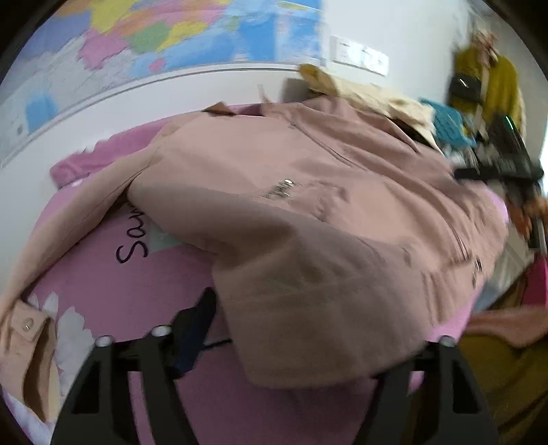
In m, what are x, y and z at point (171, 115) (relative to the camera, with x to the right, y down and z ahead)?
(-0.214, -0.246, 0.349)

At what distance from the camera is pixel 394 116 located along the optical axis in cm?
35.7

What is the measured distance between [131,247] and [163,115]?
1.126ft

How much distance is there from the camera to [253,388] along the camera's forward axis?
8.6 centimetres

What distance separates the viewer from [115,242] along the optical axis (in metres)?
0.145

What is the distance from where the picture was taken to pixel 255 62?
0.342m

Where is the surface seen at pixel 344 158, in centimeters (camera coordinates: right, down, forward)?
(8.8, -9.5, 24.3)

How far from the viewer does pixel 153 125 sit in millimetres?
334

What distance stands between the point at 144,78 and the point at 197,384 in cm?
48.1

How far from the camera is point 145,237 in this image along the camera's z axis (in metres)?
0.149

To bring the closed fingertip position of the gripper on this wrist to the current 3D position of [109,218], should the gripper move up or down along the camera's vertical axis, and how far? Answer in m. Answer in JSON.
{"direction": "up", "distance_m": 0.051}

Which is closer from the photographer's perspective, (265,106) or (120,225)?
(120,225)

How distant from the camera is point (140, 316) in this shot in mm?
104

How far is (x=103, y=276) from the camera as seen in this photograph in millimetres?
121

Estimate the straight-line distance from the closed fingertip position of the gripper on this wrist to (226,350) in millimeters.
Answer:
50

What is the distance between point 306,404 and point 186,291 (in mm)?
96

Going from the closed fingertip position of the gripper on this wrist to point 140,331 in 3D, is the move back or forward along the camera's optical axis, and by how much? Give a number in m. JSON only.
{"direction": "back", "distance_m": 0.034}

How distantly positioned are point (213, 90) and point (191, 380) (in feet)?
1.552

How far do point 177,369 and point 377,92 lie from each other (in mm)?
578

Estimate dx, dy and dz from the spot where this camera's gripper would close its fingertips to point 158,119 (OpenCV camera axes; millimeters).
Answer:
(-239, -271, 210)

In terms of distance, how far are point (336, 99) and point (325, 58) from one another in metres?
0.169

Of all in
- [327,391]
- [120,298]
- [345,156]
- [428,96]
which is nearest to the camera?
[327,391]

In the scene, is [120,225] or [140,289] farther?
[120,225]

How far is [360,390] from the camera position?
8.1cm

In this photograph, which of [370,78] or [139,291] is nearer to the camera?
[139,291]

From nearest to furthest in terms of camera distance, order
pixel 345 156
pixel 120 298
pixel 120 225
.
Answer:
1. pixel 120 298
2. pixel 120 225
3. pixel 345 156

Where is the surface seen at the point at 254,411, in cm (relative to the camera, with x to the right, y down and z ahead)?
(-1.0, 8.8, 7.6)
